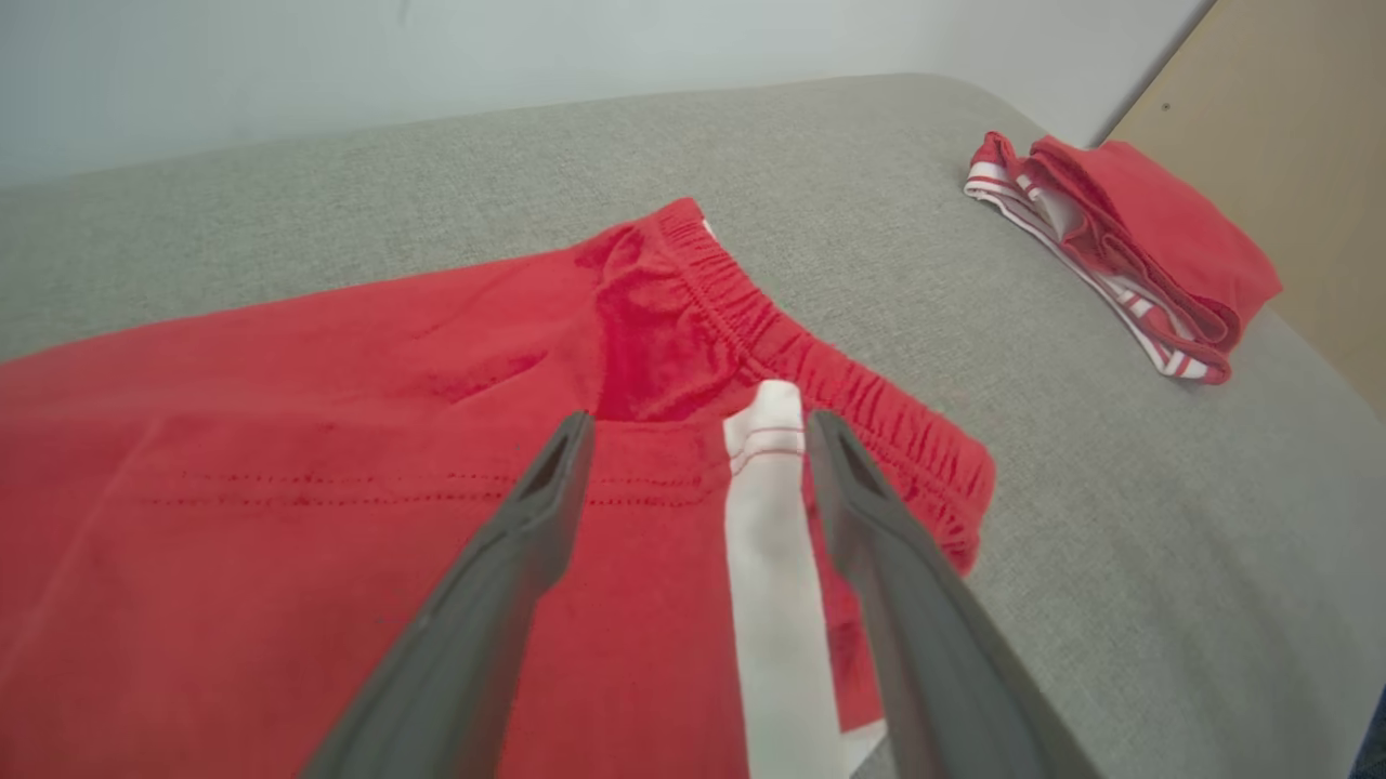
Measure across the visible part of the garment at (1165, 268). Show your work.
True size ≈ 15.0 cm
Edge pixels: (1032, 146), (1240, 337)
Size in the image = √((1240 − 1032)² + (337 − 146)²) = 282 px
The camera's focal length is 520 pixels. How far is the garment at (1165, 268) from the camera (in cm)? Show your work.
Depth = focal length × true size ÷ size in the image = 520 × 15.0 ÷ 282 = 27.7 cm
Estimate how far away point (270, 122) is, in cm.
34.2
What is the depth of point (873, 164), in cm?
31.1
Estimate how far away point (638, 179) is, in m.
0.250
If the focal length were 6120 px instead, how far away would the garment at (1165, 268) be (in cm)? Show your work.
Depth = focal length × true size ÷ size in the image = 6120 × 15.0 ÷ 282 = 325.5 cm
